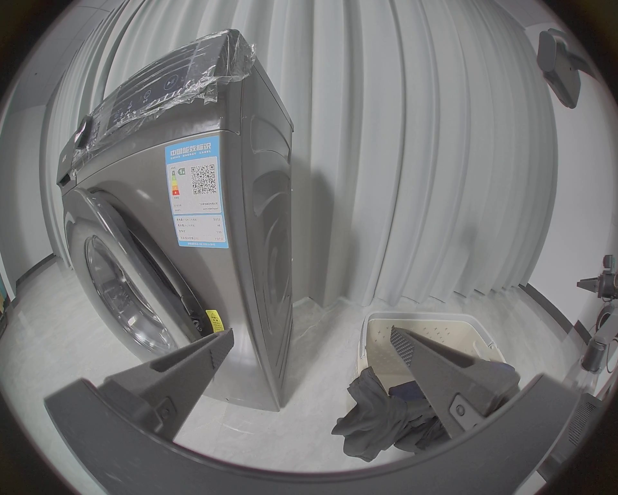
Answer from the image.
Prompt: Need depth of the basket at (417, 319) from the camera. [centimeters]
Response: About 40.2 cm.

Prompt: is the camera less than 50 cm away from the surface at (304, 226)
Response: No.

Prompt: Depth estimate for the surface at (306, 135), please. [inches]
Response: About 23.8 in.

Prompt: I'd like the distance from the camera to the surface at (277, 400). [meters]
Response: About 0.360 m.

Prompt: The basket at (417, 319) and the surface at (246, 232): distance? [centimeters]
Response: About 49.1 cm.

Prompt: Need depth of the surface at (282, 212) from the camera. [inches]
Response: About 15.1 in.

